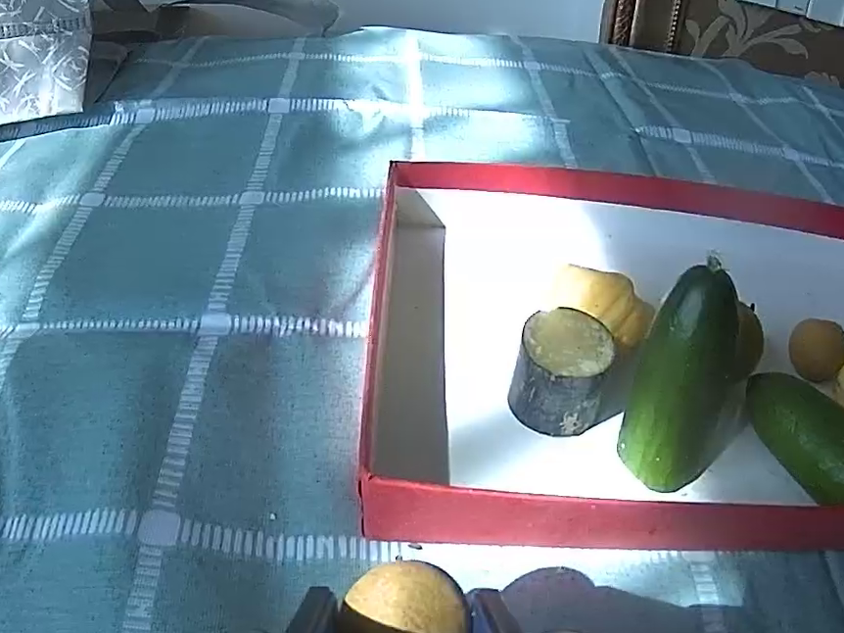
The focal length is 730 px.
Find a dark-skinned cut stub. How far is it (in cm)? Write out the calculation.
Location: (564, 373)
Edges: (548, 435), (575, 310)
Apparent size = √((575 − 548)² + (435 − 310)²) = 128 px
Physical size ≈ 4.5 cm
Distance from the camera = focal length × physical size ÷ apparent size = 730 × 4.5 ÷ 128 = 25.7 cm
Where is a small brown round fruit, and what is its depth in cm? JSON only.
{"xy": [819, 349], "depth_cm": 27.5}
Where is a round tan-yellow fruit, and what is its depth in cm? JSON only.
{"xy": [402, 628], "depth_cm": 14.1}
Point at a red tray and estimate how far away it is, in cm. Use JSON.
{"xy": [716, 515], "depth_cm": 21.0}
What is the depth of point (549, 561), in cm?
22.9
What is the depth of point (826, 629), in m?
0.214
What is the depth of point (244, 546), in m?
0.227
